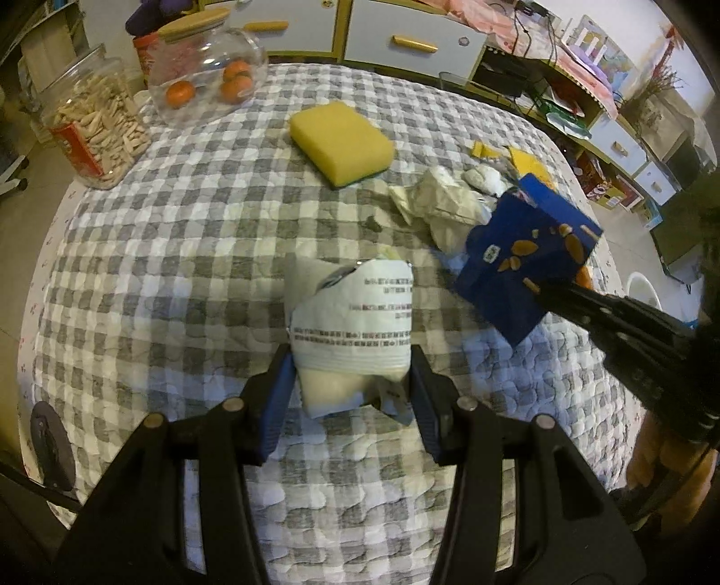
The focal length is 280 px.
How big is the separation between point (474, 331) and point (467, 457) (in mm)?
154

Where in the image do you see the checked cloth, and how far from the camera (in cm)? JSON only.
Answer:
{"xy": [180, 270], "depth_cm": 17.6}

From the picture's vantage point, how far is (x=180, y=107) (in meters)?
0.218

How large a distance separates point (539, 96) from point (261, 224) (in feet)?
3.361

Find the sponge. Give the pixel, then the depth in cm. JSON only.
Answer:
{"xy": [342, 142], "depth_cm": 20.2}

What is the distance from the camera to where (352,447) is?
5.78 inches

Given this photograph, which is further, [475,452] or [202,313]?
[202,313]

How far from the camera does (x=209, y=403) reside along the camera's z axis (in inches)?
5.72

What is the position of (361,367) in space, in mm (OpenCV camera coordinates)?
(5, 31, 98)

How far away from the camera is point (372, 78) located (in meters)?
0.312

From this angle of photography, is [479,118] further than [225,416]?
Yes

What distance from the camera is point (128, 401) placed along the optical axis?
132 millimetres

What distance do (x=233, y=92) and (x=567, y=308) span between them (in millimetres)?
359

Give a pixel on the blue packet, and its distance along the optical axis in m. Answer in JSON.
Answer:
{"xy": [522, 266], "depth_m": 0.152}

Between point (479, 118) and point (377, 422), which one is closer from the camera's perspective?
point (377, 422)

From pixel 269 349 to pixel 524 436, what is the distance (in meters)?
0.145

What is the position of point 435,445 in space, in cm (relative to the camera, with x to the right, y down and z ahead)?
(2.5, 4.7, 6.7)

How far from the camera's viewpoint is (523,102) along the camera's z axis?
2.030 ft

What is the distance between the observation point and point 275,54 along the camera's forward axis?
54.8 centimetres

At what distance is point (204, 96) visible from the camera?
0.727ft
